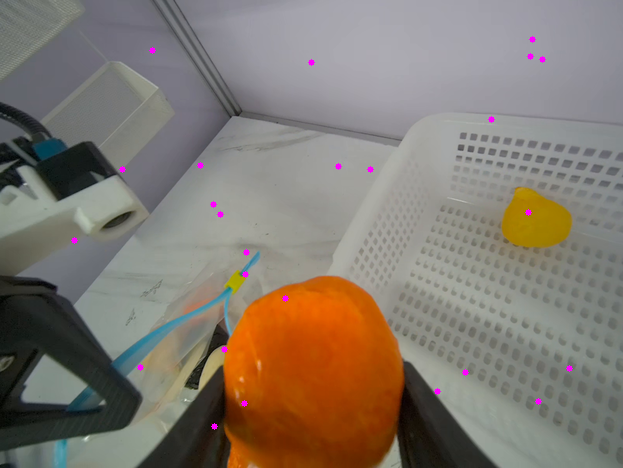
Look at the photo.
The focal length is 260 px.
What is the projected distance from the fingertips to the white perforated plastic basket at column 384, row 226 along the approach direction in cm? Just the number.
19.3
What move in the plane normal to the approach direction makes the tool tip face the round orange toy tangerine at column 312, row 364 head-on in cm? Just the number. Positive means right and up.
0.1, 2.1
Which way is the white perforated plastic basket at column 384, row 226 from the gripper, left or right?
right
